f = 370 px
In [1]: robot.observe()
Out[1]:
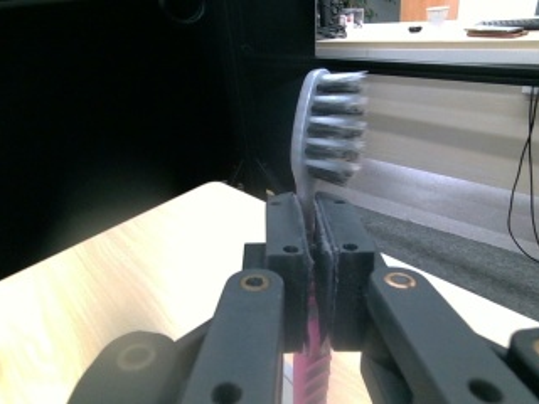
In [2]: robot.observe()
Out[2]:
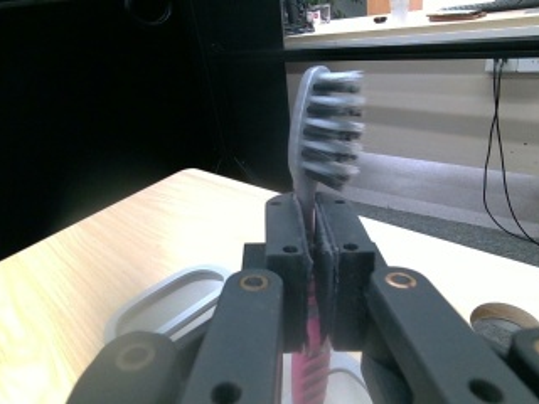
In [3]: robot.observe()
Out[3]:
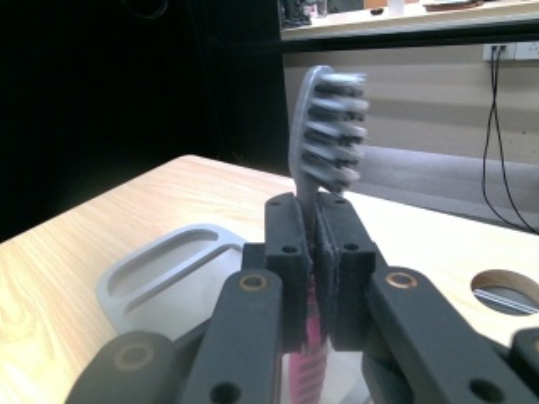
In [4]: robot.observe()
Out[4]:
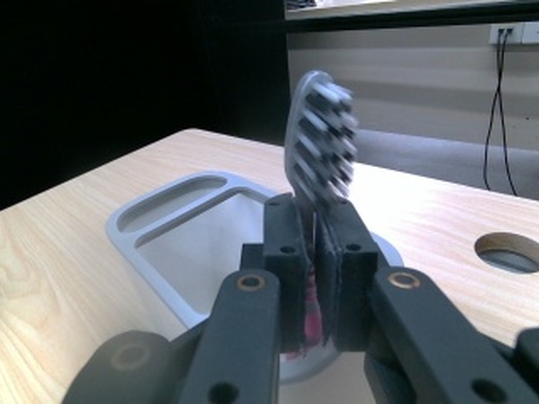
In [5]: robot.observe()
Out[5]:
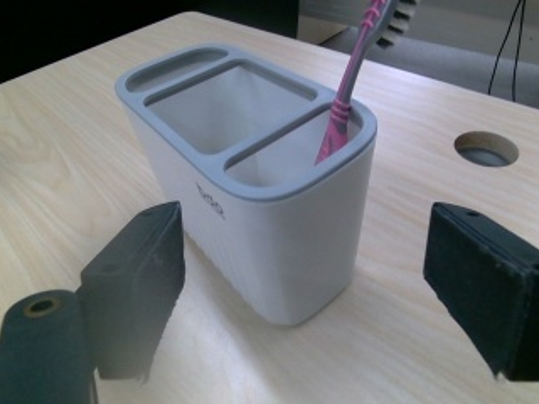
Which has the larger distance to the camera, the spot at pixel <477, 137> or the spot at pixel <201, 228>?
spot at pixel <477, 137>

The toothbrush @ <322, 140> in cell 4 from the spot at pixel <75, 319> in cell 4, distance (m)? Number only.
0.29

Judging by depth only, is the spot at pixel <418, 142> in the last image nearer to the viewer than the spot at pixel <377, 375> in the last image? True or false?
false

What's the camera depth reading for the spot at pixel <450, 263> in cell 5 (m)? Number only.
0.09

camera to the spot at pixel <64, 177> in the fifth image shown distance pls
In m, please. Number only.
0.34

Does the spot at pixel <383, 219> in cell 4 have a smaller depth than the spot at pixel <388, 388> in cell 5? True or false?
false

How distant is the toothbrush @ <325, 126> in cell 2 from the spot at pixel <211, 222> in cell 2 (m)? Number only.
0.43

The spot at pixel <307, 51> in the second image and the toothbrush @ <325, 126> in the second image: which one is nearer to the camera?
toothbrush @ <325, 126> in the second image

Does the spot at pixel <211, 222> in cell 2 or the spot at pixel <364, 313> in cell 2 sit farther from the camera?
spot at pixel <211, 222> in cell 2

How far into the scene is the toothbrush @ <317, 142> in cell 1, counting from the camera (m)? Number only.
0.09

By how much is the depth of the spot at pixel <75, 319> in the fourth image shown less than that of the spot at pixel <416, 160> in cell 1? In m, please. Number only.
1.17

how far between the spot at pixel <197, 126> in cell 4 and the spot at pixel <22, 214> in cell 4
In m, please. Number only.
1.24

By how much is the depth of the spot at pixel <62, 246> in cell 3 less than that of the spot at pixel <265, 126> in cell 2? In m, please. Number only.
1.01

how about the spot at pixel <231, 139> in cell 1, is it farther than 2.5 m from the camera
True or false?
false

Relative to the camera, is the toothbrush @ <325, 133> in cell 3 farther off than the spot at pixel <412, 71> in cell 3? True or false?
false

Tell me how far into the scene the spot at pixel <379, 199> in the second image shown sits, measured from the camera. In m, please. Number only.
1.73

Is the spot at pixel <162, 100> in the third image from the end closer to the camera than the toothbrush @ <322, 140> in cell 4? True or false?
false

